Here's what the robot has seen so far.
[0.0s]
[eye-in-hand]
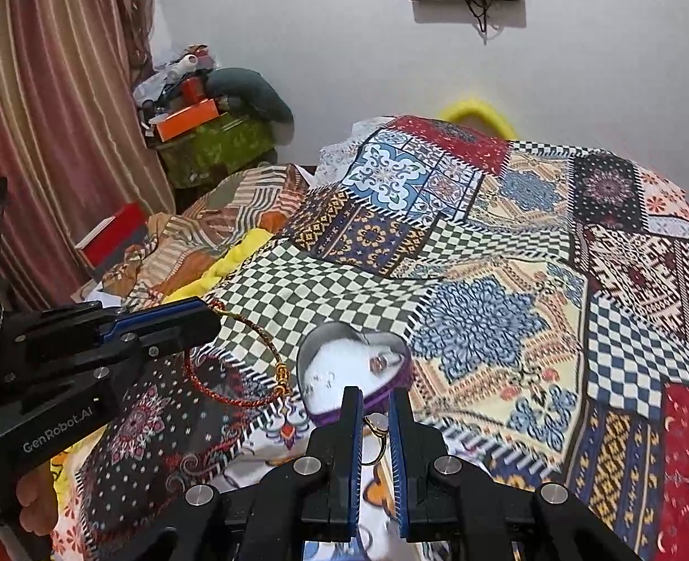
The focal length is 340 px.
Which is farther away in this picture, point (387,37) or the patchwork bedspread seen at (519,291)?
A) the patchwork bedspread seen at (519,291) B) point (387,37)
B
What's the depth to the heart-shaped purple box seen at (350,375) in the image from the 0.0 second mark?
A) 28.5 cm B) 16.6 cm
A
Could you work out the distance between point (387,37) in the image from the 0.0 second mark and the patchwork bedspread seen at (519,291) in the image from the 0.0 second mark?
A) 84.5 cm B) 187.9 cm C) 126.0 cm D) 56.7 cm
C
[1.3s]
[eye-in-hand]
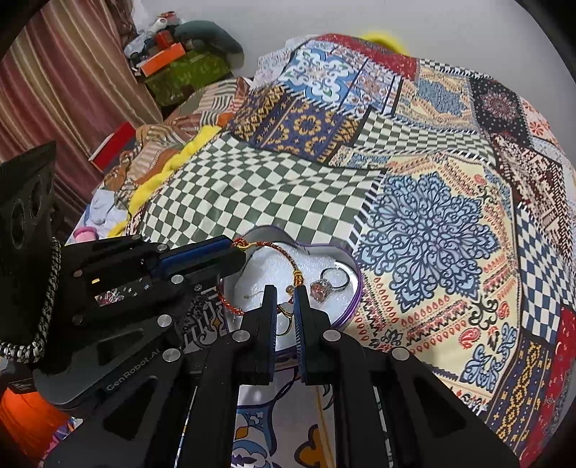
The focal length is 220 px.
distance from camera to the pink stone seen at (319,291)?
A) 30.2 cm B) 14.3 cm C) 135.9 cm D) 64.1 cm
B
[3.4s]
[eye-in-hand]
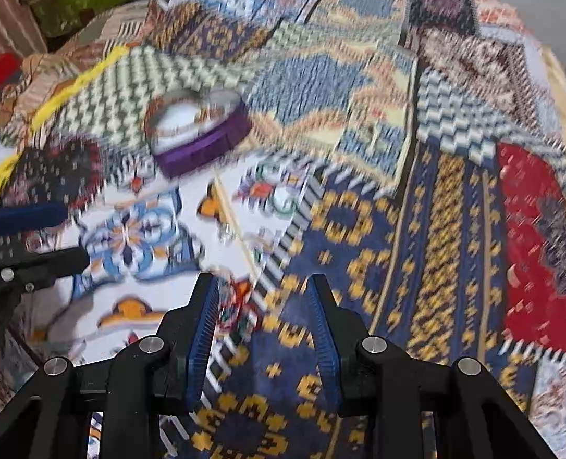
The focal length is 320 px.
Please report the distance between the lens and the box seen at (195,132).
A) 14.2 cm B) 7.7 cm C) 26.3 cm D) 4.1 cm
C
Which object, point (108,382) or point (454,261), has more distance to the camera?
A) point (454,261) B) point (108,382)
A
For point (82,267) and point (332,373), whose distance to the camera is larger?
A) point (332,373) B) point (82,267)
B
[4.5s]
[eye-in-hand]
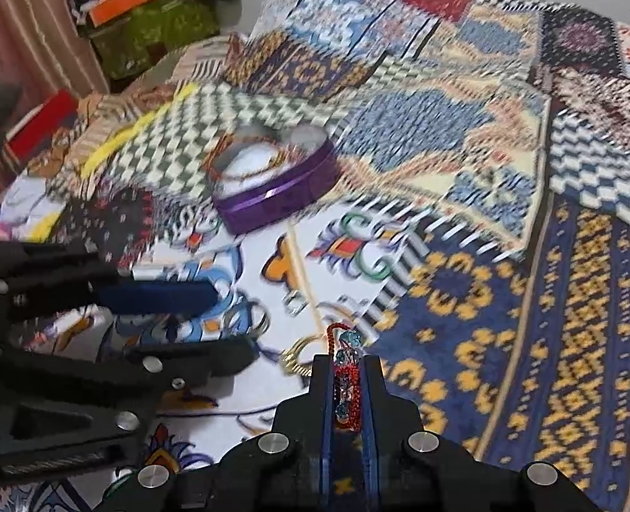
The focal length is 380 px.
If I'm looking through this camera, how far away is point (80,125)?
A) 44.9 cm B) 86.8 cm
B
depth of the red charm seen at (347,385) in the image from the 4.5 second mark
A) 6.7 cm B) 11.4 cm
B
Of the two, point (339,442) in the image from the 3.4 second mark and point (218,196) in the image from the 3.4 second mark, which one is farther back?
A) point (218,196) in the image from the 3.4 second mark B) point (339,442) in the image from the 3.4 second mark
A
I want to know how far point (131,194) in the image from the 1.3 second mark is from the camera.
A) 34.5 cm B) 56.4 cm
B
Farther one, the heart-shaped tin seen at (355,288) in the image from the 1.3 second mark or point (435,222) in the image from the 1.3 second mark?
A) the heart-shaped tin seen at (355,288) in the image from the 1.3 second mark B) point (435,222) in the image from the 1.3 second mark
B
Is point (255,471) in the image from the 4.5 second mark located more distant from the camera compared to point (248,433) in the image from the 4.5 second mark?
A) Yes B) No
B
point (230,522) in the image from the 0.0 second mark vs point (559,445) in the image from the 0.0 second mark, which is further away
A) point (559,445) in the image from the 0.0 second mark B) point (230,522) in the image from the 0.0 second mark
A
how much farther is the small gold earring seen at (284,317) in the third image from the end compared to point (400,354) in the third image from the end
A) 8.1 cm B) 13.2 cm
A
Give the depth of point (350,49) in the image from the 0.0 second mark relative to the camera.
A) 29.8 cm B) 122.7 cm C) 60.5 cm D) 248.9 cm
B
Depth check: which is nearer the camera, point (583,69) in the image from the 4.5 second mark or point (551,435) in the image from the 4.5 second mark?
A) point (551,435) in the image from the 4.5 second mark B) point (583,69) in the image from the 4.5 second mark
A
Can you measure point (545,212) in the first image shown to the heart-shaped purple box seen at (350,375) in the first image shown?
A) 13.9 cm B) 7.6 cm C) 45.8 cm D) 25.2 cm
C
